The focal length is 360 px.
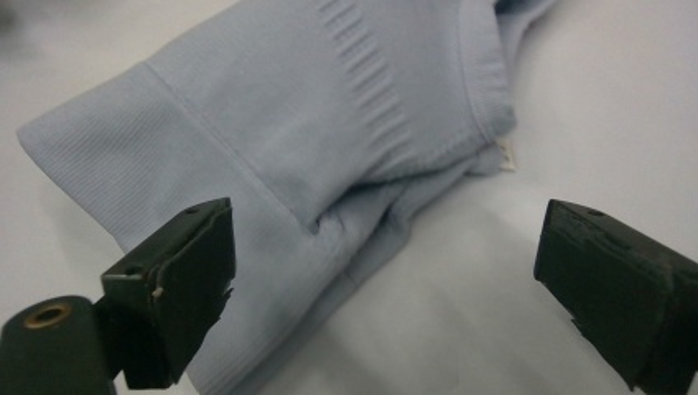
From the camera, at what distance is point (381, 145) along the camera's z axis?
0.141 metres

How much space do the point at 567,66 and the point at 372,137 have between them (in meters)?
0.136

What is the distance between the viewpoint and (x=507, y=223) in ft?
0.475

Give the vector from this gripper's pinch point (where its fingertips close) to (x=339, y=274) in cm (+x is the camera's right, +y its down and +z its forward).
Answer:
(-1.2, 2.2, 2.3)

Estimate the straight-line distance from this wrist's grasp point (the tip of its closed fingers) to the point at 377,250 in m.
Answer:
0.031

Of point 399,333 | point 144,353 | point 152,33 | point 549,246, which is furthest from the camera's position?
point 152,33

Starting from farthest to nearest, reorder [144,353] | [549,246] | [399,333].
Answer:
[399,333] > [549,246] > [144,353]

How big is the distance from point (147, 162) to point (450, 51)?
130mm

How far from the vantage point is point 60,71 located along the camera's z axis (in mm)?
241

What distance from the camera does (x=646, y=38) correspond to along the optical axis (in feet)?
0.684

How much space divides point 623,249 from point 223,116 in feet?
0.430

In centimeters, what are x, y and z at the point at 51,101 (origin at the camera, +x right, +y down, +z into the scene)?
(-18.5, -6.0, 22.1)

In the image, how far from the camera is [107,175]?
5.36 inches

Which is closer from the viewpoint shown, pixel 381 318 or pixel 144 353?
pixel 144 353

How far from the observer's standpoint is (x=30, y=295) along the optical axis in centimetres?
14.3

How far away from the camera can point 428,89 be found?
14.5cm

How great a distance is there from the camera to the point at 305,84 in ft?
0.463

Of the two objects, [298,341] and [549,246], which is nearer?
[549,246]

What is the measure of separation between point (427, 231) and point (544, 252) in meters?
0.058

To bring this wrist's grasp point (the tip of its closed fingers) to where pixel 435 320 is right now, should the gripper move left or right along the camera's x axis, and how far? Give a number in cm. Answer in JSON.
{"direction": "right", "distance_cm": 2.1}

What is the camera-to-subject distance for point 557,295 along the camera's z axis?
0.085 metres

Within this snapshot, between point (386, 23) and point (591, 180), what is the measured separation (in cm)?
11.0

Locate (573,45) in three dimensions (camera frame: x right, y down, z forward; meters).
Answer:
(0.134, -0.090, 0.210)

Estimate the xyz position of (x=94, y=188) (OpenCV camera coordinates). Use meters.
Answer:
(-0.097, -0.003, 0.135)

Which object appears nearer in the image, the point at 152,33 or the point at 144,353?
the point at 144,353

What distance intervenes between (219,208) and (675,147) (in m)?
0.195

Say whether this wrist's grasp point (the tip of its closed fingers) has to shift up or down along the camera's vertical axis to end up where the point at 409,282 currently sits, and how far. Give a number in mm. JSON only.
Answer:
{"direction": "down", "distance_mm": 25}
